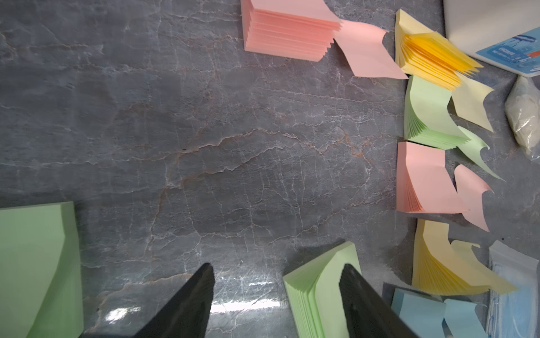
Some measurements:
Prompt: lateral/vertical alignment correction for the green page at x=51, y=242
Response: 12.0cm to the left and 0.9cm up

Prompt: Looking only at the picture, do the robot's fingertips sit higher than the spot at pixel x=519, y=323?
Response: yes

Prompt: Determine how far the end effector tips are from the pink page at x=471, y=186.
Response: 33.9cm

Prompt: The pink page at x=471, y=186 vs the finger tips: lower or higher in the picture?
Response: higher

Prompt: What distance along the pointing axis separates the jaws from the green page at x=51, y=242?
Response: 1.1cm

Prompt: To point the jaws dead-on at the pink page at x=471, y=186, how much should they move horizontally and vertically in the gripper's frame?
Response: 28.8cm to the right and 5.8cm down

